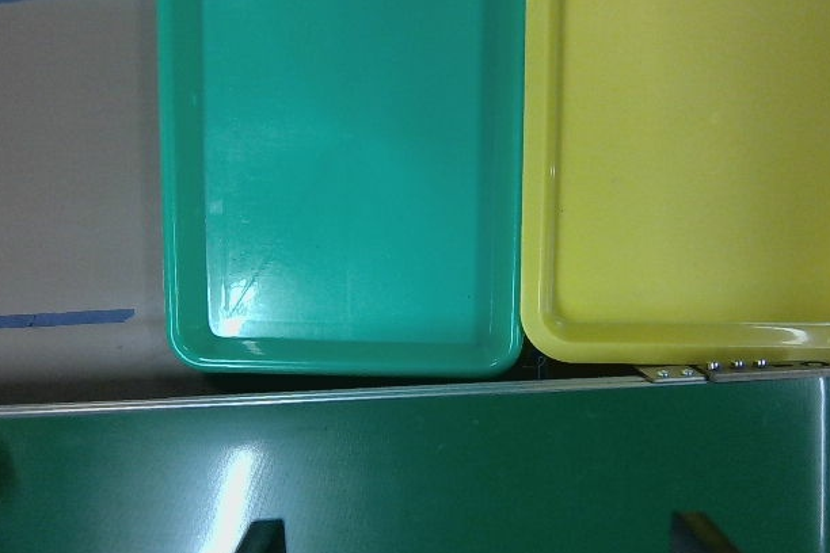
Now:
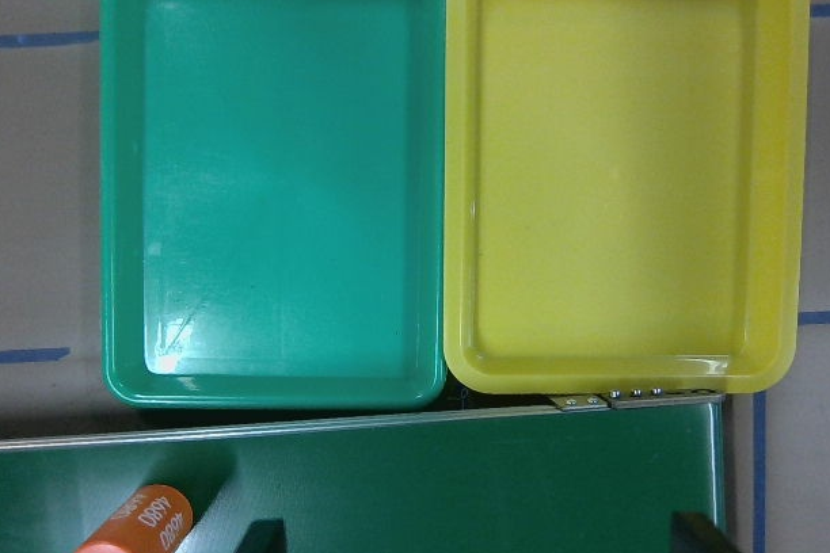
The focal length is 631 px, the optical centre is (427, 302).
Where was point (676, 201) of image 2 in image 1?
[786, 149]
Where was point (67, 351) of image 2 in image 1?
[131, 313]
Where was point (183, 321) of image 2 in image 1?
[247, 283]
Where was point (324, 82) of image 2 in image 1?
[392, 23]
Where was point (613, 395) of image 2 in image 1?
[711, 366]
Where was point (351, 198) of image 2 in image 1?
[421, 151]
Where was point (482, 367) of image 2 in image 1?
[562, 334]
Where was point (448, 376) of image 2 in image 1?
[524, 342]
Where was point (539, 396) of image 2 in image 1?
[625, 366]
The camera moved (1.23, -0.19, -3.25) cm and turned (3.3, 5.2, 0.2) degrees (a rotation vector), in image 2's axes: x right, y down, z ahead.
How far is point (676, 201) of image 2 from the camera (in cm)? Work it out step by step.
In image 1: (786, 149)
Lens distortion: small
Corrected for the turn = (786, 149) rotated by (-3.3, -5.2, -0.2) degrees = (710, 192)
Shift in x = 710 - 676 = 34 px
Pixels from centre = 710 - 427 = 283 px
Depth = (focal length · move right - pixels from centre · move ahead) / shift = (631 · 1.23 - 283 · (-3.25)) / 34 = (776.13 - (-919.75)) / 34 = 1695.88 / 34 = 49.9 cm
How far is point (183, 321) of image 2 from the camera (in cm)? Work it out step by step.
In image 1: (247, 283)
Lens distortion: small
Corrected for the turn = (247, 283) rotated by (-3.3, -5.2, -0.2) degrees = (183, 320)
Shift in y = 320 - 321 = -1 px, too small to triangulate
Depth ≈ 48.3 cm
